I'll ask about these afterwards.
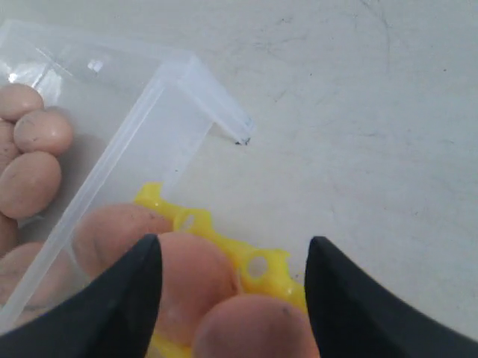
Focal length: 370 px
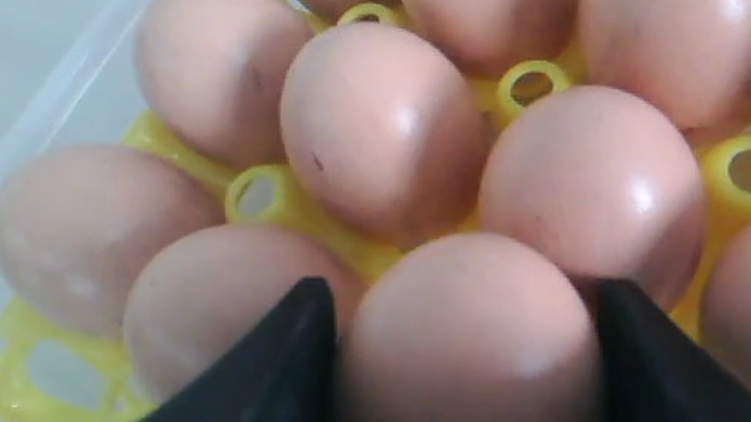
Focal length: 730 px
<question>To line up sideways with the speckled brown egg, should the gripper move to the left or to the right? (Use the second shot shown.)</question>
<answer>left</answer>
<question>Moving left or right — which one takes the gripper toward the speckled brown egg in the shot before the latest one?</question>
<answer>left</answer>
